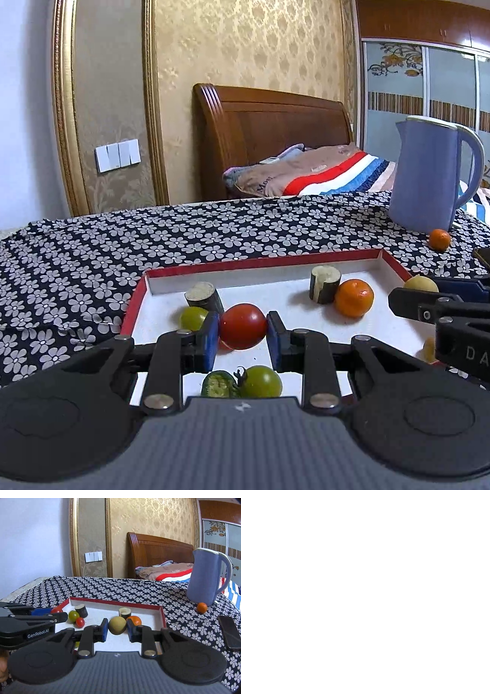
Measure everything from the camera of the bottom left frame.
From this vantage point, how far off is the round tan fruit located at (117, 625)? -> 13.0 cm
Depth reading at the green tomato located at (73, 616)? -> 30.1 cm
So which is further, the small red tomato located at (80, 622) or the blue jug located at (206, 576)? -> The blue jug
Find the depth of the surface at (160, 550). -> 138.4 cm
In this picture, how far from the camera is the surface at (124, 653)? -> 5.8 cm
What is the Euclidean distance between the blue jug located at (206, 576) and the surface at (164, 532)? -> 145.3 cm
Range to the small orange located at (202, 607)? -> 31.8 cm
